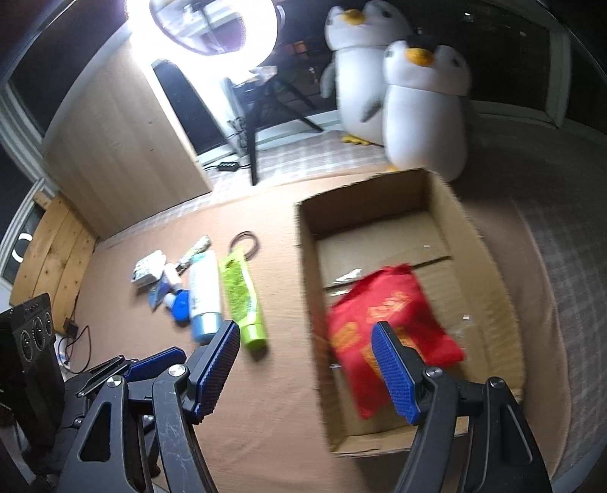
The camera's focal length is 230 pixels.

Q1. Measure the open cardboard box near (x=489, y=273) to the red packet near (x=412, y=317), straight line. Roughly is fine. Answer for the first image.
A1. 9 centimeters

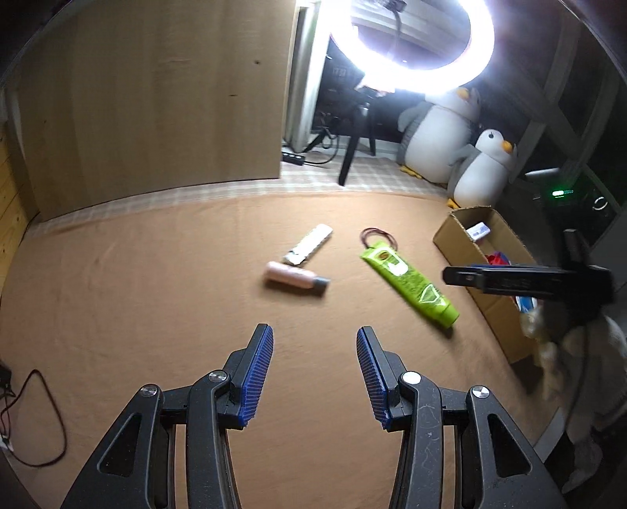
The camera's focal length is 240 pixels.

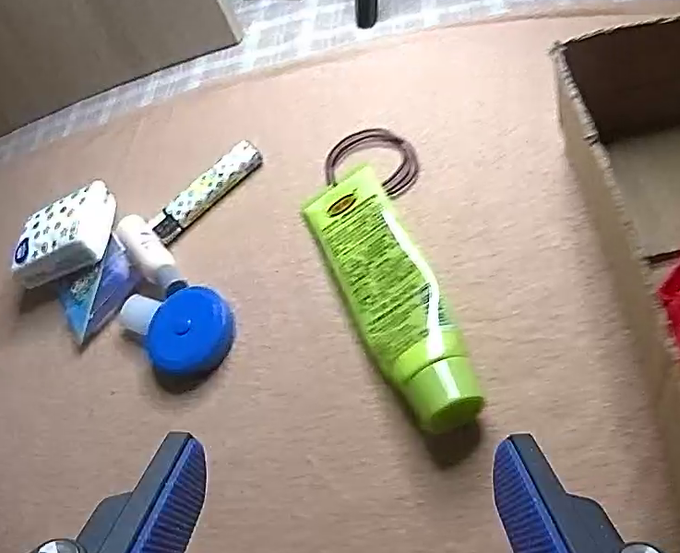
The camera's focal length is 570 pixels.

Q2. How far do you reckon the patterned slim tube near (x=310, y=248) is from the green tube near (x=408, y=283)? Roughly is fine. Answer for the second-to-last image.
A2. 14 centimeters

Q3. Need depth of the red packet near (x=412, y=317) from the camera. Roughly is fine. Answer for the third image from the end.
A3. 17 centimeters

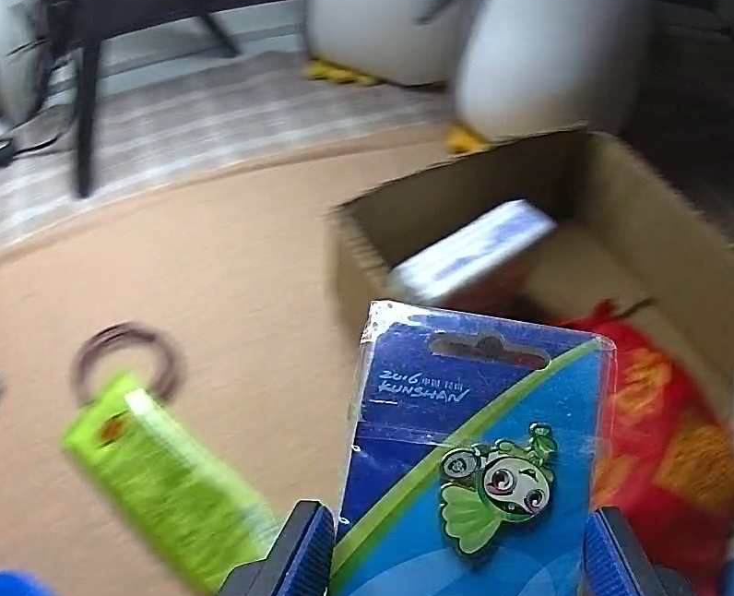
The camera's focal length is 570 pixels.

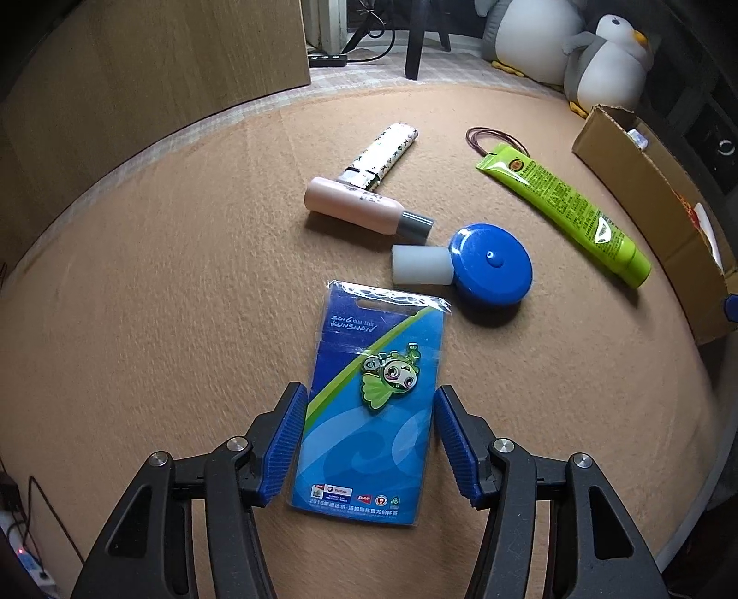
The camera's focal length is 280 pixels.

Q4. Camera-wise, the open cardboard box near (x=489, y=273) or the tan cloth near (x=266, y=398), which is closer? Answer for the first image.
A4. the open cardboard box

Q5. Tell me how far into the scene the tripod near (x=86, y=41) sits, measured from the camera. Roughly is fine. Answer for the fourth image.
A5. 30 centimeters

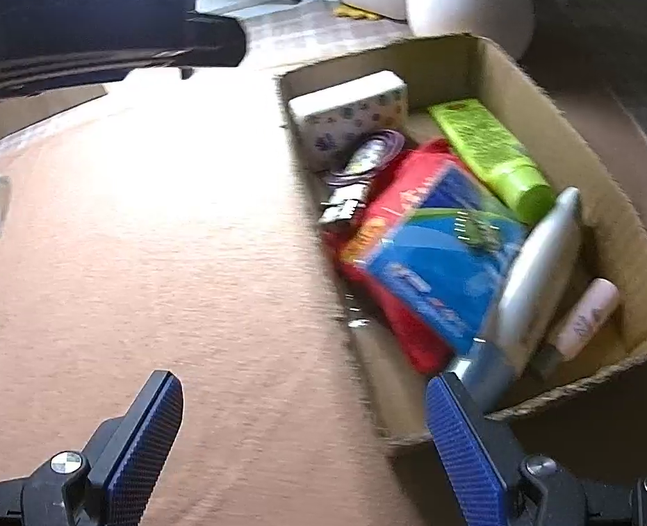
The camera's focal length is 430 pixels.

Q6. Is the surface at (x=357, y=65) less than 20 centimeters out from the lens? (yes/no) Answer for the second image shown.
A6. no

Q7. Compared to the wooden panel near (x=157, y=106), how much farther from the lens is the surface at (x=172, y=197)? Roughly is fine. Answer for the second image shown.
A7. 9 centimeters

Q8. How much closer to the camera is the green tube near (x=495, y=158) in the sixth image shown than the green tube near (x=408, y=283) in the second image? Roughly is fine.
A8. 5 centimeters

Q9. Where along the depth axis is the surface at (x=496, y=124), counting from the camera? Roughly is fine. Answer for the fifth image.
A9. 21 centimeters

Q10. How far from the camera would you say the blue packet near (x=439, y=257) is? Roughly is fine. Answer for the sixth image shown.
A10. 18 centimeters

